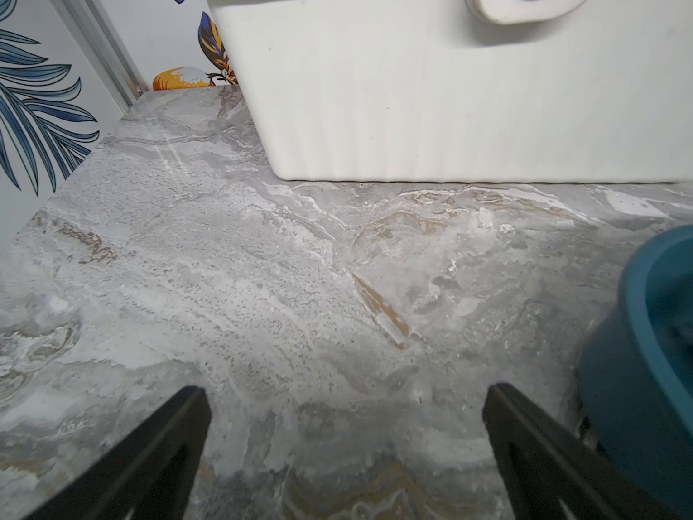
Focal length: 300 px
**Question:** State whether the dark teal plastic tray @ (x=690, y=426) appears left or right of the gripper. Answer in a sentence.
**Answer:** Relative to the end effector, the dark teal plastic tray @ (x=690, y=426) falls on the right.

